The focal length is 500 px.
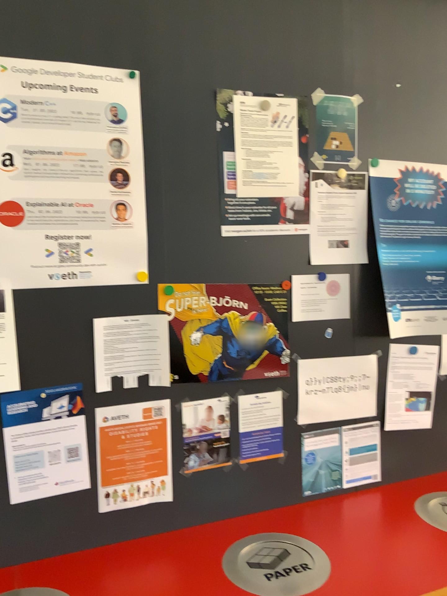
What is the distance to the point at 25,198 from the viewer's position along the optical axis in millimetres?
1278

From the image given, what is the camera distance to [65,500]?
135 cm

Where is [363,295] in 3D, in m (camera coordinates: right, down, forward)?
(0.47, 0.01, 1.65)

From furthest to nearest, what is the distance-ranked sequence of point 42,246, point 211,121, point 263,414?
point 263,414
point 211,121
point 42,246

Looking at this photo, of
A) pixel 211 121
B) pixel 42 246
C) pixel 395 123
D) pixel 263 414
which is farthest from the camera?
pixel 395 123

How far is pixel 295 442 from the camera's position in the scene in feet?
5.23

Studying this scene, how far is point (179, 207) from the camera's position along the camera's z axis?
4.67 ft

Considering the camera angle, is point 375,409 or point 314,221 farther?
point 375,409

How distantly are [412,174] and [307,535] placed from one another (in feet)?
3.92

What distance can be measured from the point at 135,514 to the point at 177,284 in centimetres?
67

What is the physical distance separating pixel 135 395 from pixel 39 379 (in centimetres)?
26

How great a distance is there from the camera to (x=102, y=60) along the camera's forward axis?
1.32 m

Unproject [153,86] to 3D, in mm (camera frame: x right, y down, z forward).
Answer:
(-191, -569, 1375)

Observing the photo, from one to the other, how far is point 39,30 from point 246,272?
0.85 metres

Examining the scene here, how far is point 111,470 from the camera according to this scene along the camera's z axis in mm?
1391

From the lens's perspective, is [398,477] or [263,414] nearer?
[263,414]

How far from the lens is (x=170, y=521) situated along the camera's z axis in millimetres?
1455

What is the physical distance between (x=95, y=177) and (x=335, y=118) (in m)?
0.78

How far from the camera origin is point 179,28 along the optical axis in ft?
4.56

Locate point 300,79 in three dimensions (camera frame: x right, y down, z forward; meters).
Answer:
(0.24, -0.65, 1.53)

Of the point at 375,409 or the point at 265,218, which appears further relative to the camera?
the point at 375,409

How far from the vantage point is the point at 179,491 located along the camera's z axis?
1.47 metres

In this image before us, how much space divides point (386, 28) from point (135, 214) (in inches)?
41.3
